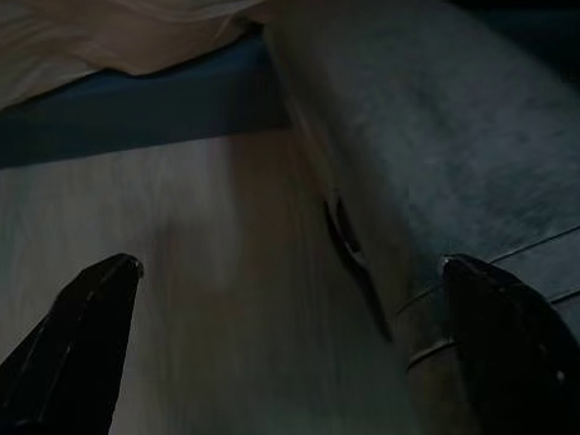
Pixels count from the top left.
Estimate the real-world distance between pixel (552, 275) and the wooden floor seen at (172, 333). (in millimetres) Roughly 420 millimetres.
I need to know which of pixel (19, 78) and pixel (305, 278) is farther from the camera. Pixel (305, 278).
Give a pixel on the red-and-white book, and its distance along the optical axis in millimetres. Red-and-white book not visible.
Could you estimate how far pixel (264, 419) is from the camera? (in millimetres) Roughly 474 millimetres.
